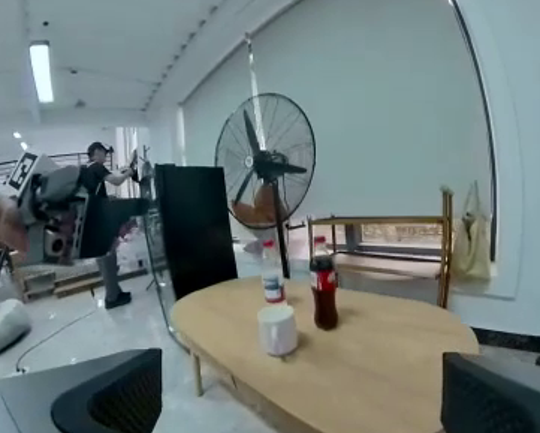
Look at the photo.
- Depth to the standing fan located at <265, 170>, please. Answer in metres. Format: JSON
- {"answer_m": 1.273}
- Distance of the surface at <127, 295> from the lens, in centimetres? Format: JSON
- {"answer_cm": 219.9}
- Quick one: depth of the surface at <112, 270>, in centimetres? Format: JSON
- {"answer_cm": 215.2}
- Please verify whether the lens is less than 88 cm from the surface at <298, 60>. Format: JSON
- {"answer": false}
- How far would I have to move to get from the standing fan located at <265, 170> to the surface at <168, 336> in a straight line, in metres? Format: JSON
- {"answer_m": 1.286}
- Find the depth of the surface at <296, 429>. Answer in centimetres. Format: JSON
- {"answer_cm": 27.2}
